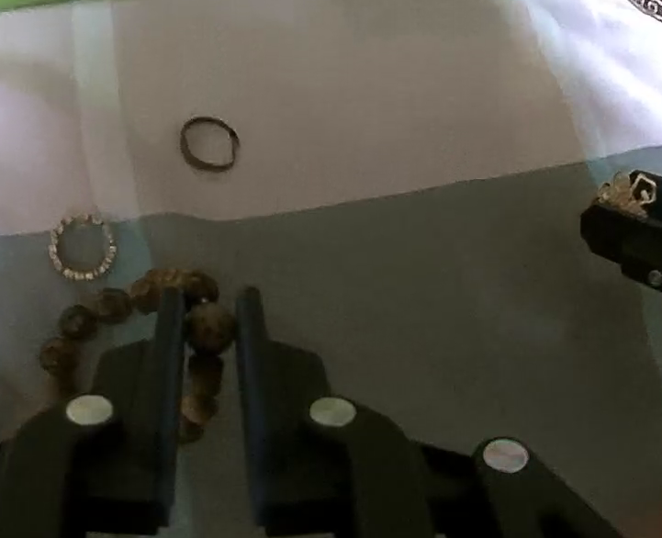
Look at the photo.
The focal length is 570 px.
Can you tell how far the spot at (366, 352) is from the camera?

7.2 inches

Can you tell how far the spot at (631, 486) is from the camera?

7.7 inches

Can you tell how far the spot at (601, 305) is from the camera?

8.4 inches

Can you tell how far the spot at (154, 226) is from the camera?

6.8 inches

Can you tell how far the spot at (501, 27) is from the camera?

9.5 inches

